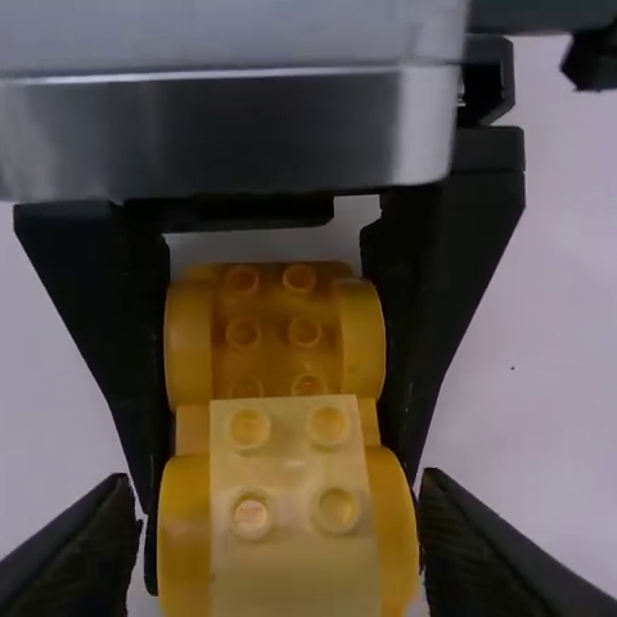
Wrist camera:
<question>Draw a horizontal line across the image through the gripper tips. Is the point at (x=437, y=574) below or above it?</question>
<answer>below</answer>
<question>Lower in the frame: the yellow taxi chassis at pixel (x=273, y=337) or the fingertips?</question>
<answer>the fingertips</answer>
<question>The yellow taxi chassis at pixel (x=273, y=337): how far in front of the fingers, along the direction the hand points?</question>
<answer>around 4cm</answer>
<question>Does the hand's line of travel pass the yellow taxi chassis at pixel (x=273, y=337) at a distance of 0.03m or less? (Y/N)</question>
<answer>Y</answer>
